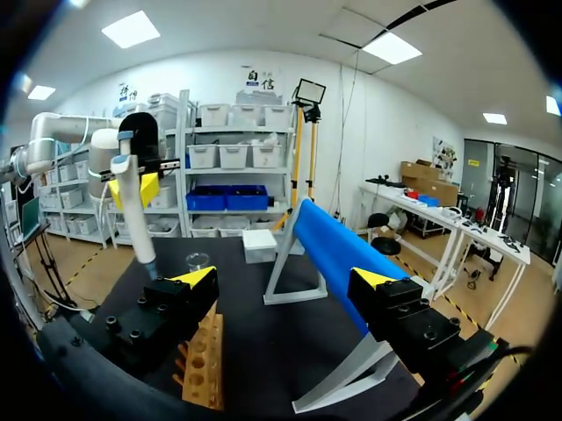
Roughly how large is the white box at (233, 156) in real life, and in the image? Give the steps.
True span ≈ 25.4 cm
Edge pixels: (219, 156), (246, 156)
Span in the image = 246 − 219 = 27 px
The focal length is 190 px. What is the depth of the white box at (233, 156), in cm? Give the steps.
Distance = focal length × true span ÷ span in the image = 190 × 25.4 ÷ 27 = 178.7 cm
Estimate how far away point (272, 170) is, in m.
1.811
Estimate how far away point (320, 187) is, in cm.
257.3
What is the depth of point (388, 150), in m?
2.693
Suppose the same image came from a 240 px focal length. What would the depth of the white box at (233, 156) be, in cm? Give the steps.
Distance = focal length × true span ÷ span in the image = 240 × 25.4 ÷ 27 = 225.8 cm
